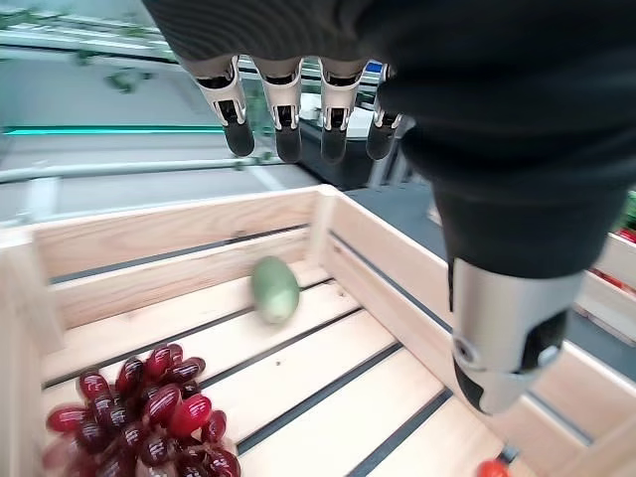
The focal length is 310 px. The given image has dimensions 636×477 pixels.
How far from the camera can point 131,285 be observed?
0.345m

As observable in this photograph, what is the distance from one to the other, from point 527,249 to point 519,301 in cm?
1.6

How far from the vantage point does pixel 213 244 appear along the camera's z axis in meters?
0.387

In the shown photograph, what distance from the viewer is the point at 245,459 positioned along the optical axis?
0.878 ft

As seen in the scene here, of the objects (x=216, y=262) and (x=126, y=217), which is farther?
(x=216, y=262)

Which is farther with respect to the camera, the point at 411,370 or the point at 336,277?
the point at 336,277

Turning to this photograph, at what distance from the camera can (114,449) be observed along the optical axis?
0.212 metres

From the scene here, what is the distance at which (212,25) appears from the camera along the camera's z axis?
69 millimetres

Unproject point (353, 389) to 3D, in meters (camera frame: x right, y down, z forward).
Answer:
(0.031, 0.142, 0.333)

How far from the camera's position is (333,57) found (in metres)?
0.079

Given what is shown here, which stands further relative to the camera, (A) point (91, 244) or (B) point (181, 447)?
(A) point (91, 244)

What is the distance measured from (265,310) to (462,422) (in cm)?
24.3

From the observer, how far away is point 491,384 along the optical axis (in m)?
0.093

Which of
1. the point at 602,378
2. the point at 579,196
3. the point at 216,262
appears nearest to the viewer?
the point at 579,196

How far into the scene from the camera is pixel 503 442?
31.2 centimetres

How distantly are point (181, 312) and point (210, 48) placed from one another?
0.355m

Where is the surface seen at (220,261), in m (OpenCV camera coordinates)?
(-0.133, 0.008, 0.401)

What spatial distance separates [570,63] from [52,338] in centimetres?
40.5

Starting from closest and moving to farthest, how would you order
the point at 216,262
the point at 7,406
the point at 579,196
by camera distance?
the point at 579,196 < the point at 7,406 < the point at 216,262

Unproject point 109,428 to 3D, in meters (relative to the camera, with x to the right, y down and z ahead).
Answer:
(-0.152, 0.123, 0.223)

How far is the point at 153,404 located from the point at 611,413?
355mm

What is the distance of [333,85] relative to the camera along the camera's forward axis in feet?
0.452

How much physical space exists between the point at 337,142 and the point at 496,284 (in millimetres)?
137
